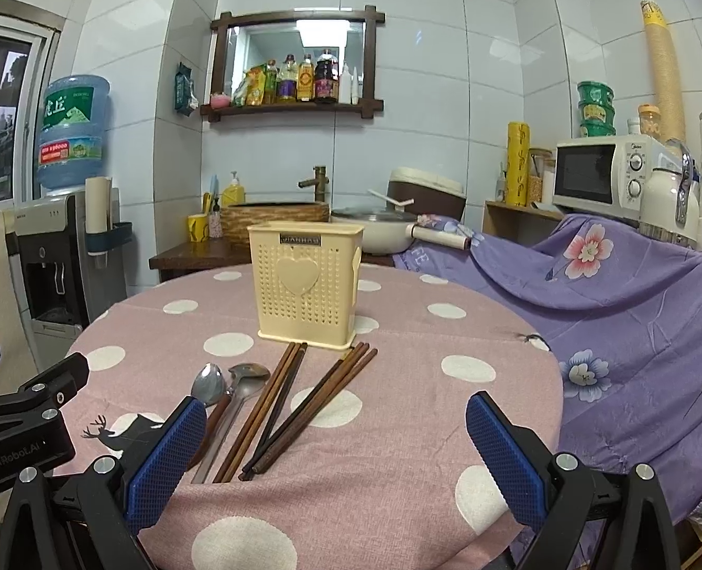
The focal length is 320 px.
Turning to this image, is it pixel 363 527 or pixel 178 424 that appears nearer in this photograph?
pixel 178 424

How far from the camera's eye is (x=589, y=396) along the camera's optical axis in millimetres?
495

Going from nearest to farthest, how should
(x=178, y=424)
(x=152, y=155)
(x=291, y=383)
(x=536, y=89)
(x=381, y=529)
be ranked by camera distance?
1. (x=178, y=424)
2. (x=381, y=529)
3. (x=291, y=383)
4. (x=152, y=155)
5. (x=536, y=89)

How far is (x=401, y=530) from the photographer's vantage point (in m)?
0.165

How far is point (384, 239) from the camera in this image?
0.943 meters

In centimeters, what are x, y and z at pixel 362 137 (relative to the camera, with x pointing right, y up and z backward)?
(5.4, 62.5, -126.4)

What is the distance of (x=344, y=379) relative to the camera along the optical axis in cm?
34.4

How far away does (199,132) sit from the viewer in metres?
1.180

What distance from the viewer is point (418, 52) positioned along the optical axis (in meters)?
1.143

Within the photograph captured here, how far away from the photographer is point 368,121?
1.242m

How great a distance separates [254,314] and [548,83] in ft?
4.762

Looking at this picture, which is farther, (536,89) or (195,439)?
(536,89)

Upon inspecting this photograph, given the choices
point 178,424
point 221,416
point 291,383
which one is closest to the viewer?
point 178,424

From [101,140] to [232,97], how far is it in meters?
0.572

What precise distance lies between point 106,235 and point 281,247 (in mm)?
736

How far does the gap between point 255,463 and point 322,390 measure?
113 millimetres

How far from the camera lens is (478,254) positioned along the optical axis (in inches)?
34.29

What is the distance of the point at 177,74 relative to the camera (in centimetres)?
87.9

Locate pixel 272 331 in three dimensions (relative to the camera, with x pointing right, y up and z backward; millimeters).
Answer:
(-109, -64, -433)

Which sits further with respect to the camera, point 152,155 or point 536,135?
point 536,135

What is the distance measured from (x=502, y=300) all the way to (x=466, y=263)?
15.4 cm

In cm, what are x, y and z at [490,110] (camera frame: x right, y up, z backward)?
(64.7, 81.3, -122.8)

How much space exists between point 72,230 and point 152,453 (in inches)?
38.82
